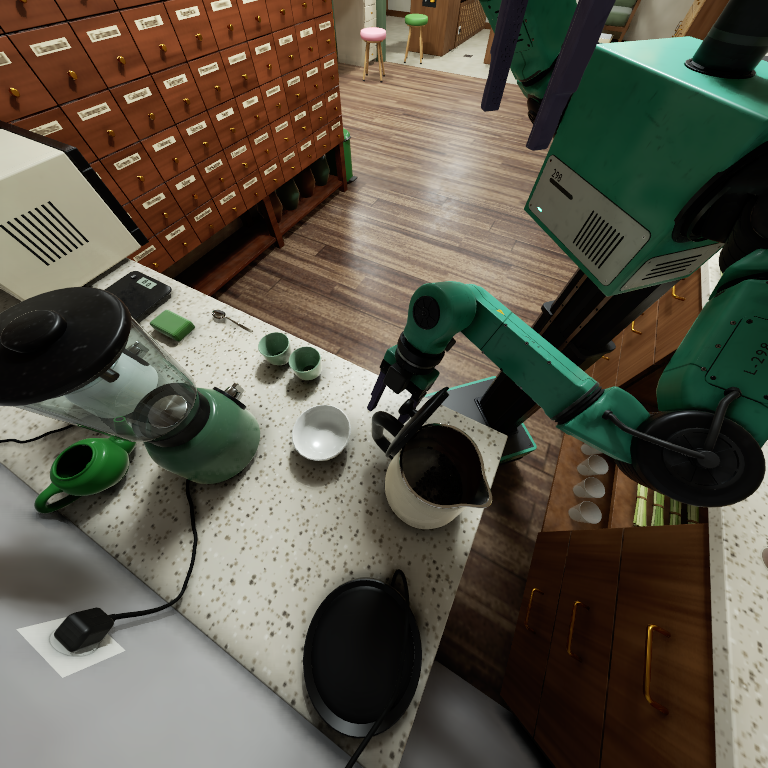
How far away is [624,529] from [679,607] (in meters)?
0.239

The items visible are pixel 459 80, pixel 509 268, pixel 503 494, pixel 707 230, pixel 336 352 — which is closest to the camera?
pixel 707 230

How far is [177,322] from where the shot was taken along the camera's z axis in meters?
0.732

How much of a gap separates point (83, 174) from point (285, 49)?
1691 millimetres

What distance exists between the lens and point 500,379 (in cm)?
110.0

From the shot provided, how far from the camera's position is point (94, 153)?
1.145 meters

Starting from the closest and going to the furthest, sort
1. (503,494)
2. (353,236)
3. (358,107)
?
1. (503,494)
2. (353,236)
3. (358,107)

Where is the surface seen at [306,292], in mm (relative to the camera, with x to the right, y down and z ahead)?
(-564, -666, 2034)

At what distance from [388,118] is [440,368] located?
377.6cm

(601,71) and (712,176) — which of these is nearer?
(712,176)

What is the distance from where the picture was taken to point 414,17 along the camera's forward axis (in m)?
4.261

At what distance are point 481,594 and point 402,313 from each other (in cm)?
159.9

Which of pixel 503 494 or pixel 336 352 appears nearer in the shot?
pixel 503 494

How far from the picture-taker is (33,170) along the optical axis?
655mm

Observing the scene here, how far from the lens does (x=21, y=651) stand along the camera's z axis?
277 mm

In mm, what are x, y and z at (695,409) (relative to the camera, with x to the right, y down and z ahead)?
(301, 25, 270)

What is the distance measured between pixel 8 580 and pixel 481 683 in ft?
4.573

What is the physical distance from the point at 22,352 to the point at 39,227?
0.762 m

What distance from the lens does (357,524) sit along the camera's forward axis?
20.91 inches

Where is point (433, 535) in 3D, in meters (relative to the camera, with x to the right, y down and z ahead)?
(0.093, 0.284, 0.523)

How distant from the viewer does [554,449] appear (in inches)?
58.31

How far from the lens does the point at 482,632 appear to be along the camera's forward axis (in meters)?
1.115
